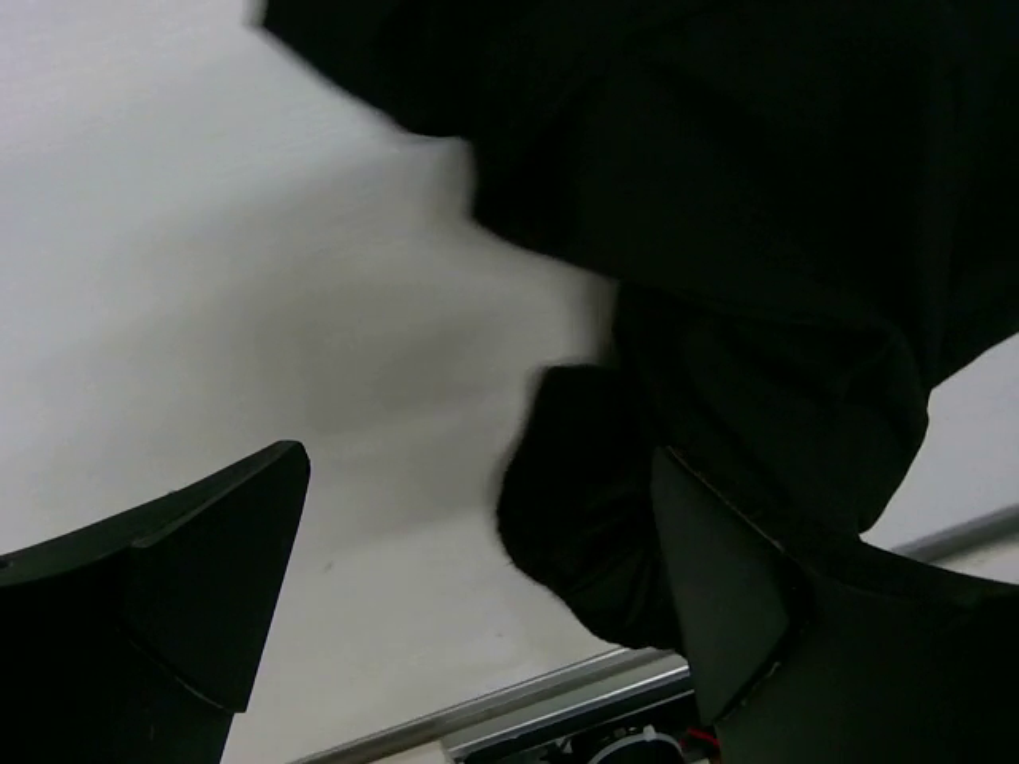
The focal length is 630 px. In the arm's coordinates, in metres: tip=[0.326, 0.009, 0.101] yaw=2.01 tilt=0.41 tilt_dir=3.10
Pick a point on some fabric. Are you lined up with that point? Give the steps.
Fabric: at (787, 174)
Going straight down, the gripper lands at: (434, 307)
Offset right in the picture ~ 0.117 m
Offset up in the picture ~ 0.048 m
Picture right, in the arm's axes = (cos(yaw), sin(yaw)) = (cos(2.01), sin(2.01)) = (-0.425, 0.905)
Picture up, in the arm's axes = (-sin(yaw), cos(yaw)) = (-0.905, -0.425)
Move = offset right * picture right + offset up * picture up = 0.117 * (-0.425, 0.905) + 0.048 * (-0.905, -0.425) = (-0.093, 0.085) m
Goal = tip + move = (0.326, 0.009) + (-0.093, 0.085) = (0.233, 0.094) m
Length of the move = sqrt((-0.093)**2 + 0.085**2) = 0.126 m
Lined up (within 0.02 m)? 0.126 >= 0.02, so no
